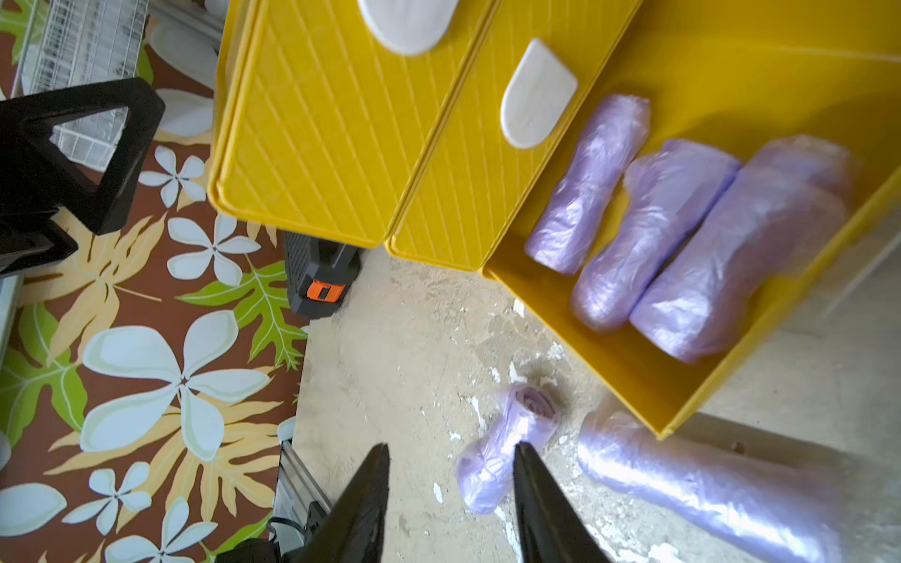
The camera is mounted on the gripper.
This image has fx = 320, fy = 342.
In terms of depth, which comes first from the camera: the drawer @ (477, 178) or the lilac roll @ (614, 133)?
The drawer.
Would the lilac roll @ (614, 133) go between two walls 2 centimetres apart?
No.
